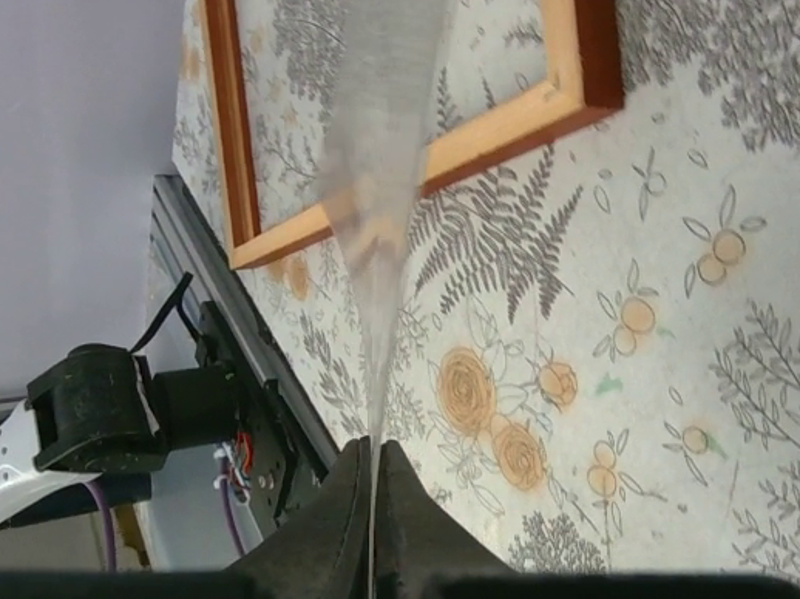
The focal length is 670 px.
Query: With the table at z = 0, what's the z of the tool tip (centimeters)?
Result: The drop is 11.1 cm.
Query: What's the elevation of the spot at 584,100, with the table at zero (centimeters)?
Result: It's 1.9 cm up.
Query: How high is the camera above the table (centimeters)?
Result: It's 18.5 cm up.
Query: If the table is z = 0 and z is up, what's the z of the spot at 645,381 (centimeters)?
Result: Its height is 0.0 cm.
